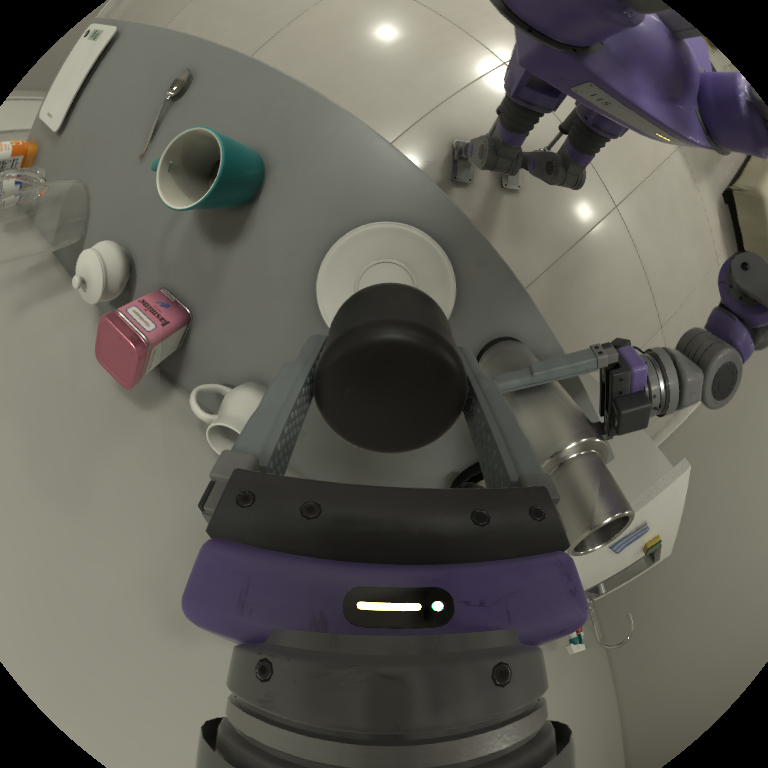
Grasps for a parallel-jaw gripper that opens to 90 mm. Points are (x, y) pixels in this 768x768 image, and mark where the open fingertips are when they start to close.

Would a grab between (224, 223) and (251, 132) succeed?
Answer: No

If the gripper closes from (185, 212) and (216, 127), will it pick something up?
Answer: Yes

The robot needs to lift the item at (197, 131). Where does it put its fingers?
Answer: [[192, 214], [222, 128]]

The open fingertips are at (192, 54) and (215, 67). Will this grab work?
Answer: No

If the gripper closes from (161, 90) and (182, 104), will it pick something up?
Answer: Yes

